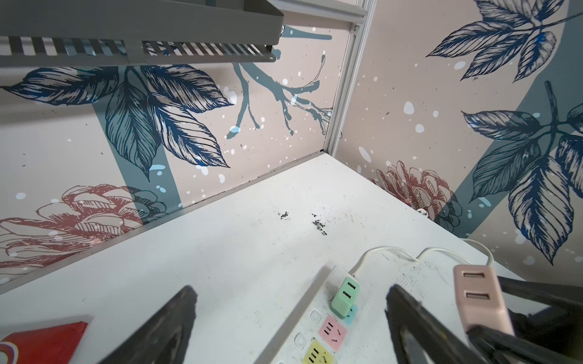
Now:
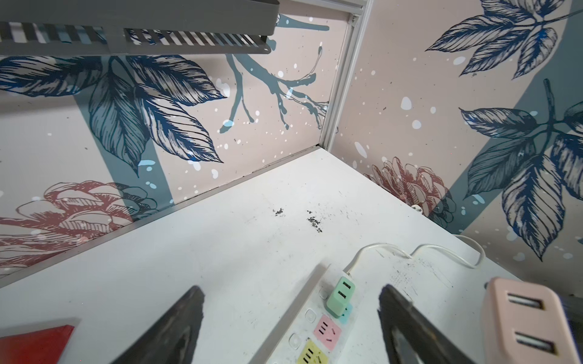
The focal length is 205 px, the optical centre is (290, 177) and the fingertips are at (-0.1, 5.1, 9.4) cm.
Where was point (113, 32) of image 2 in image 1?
[132, 44]
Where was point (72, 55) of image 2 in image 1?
[93, 66]
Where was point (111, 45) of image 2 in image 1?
[131, 56]
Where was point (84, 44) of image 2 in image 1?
[106, 55]
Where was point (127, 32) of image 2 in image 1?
[144, 44]
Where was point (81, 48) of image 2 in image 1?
[103, 59]
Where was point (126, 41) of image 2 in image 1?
[143, 52]
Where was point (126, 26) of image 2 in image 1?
[144, 39]
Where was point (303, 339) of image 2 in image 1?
[308, 339]
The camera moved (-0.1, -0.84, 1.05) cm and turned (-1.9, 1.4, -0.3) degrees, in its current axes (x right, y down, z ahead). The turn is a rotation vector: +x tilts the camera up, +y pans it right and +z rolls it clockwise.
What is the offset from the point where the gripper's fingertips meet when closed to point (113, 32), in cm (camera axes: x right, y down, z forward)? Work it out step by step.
Match in image 1: (132, 44)
Lens distortion: small
Without the rotation = (132, 44) rotated by (1.9, -1.4, 0.3) degrees = (121, 30)
Shift in x = 121 − 113 = 8 px, too small to triangulate
Depth by eye ≈ 18.8 cm
Right of the camera ≈ -16.3 cm
Down from the camera ≈ -12.5 cm
From the fingertips = (right, down, depth) − fingertips = (-16.3, -12.5, 18.8) − (-0.1, 5.1, 9.4) = (-16.2, -17.6, 9.4) cm
Between the fingers? no
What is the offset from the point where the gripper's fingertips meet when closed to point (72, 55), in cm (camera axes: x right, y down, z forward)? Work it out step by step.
Match in image 1: (93, 66)
Lens distortion: small
Without the rotation = (93, 66) rotated by (1.9, -1.4, 0.3) degrees = (80, 53)
Shift in x = 80 − 72 = 8 px, too small to triangulate
Depth by eye ≈ 18.6 cm
Right of the camera ≈ -19.8 cm
Down from the camera ≈ -10.4 cm
From the fingertips = (right, down, depth) − fingertips = (-19.8, -10.4, 18.6) − (-0.1, 5.1, 9.4) = (-19.7, -15.5, 9.2) cm
Between the fingers? no
